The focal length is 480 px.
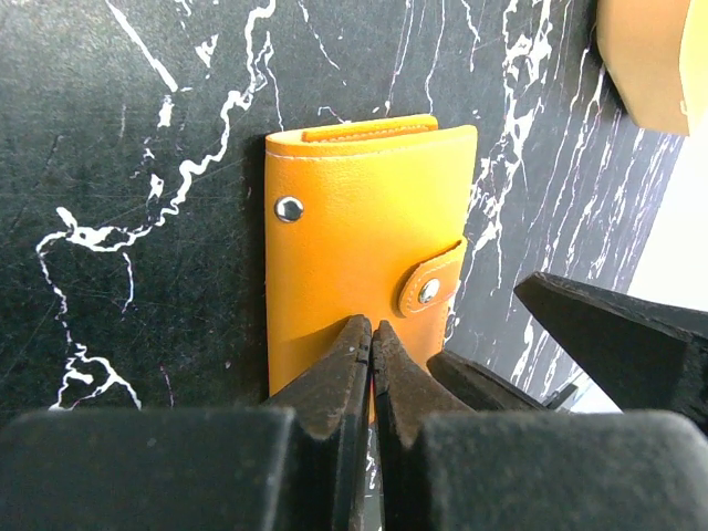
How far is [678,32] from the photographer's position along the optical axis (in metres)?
0.207

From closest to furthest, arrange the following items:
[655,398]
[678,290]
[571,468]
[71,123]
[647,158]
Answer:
1. [571,468]
2. [71,123]
3. [655,398]
4. [647,158]
5. [678,290]

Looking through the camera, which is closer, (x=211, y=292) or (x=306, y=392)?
(x=306, y=392)

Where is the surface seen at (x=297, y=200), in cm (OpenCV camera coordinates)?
(-1.3, -1.5, 11.4)

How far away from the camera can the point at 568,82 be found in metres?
0.240

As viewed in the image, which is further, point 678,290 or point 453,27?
point 678,290

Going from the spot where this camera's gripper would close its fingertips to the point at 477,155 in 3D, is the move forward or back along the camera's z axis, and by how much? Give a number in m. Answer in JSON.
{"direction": "forward", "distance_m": 0.046}

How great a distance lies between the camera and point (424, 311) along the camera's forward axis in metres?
0.164

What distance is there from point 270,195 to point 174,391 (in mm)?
55

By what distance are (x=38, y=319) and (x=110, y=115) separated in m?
0.040

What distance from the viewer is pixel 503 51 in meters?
0.184

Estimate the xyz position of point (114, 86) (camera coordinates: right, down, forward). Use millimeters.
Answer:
(-43, -32, 88)

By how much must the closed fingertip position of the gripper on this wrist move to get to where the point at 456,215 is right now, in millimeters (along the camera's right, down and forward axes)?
(29, -36, 7)

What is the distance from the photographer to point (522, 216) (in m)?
0.254

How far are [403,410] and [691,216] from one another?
68.7cm

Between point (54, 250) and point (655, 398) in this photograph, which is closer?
point (54, 250)

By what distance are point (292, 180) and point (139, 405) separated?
6.5 cm

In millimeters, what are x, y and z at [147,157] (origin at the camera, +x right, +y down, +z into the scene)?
(-41, -21, 97)

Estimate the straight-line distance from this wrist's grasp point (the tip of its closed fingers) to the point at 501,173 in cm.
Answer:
11.2

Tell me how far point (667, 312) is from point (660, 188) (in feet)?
1.742

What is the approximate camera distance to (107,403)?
10.9 cm

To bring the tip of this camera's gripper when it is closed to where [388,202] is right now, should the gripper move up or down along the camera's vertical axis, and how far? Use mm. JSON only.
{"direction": "up", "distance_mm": 36}

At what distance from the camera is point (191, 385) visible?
4.92 inches

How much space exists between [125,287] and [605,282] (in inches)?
19.89

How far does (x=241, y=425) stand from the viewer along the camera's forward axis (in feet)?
0.108

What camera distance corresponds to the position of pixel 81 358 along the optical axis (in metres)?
0.101

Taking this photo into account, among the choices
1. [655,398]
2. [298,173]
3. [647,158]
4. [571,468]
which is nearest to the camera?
[571,468]
